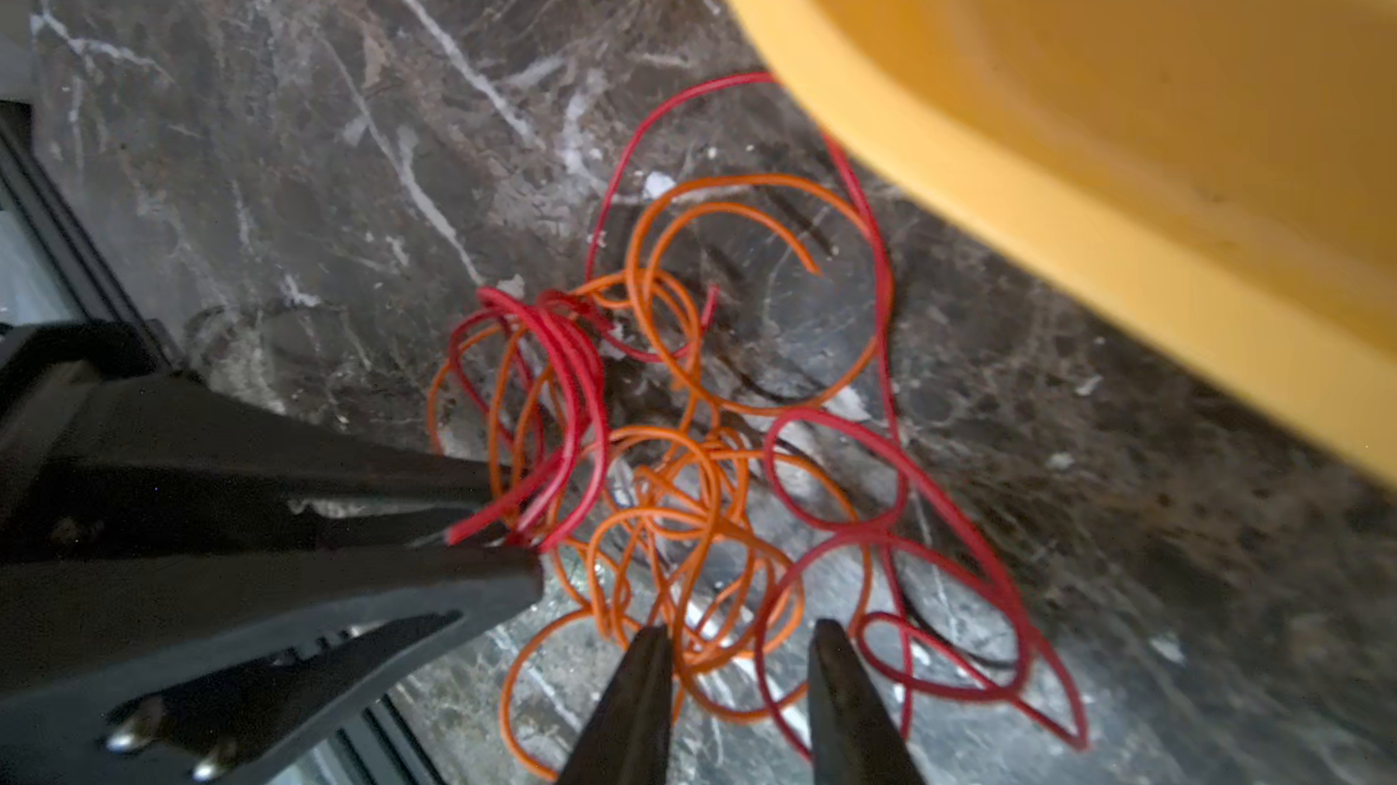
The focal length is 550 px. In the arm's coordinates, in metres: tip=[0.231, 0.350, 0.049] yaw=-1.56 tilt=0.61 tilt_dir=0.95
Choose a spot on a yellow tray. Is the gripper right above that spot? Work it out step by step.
Yellow tray: at (1182, 63)
Going straight down, the gripper lands at: (804, 566)
Offset right in the image ≈ 0.060 m
Offset up in the image ≈ 0.089 m
Image right, in the arm's axes = (cos(yaw), sin(yaw)) = (cos(-1.56), sin(-1.56)) = (0.011, -1.000)
Image up, in the arm's axes = (-sin(yaw), cos(yaw)) = (1.000, 0.011)
Move = offset right × image right + offset up × image up = 0.060 × (0.011, -1.000) + 0.089 × (1.000, 0.011) = (0.090, -0.059) m
New position = tip + move = (0.231, 0.350) + (0.090, -0.059) = (0.321, 0.291) m
Length of the move = √(0.090² + (-0.059)²) = 0.108 m
Lined up (within 0.02 m)? 0.108 ≥ 0.02, so no
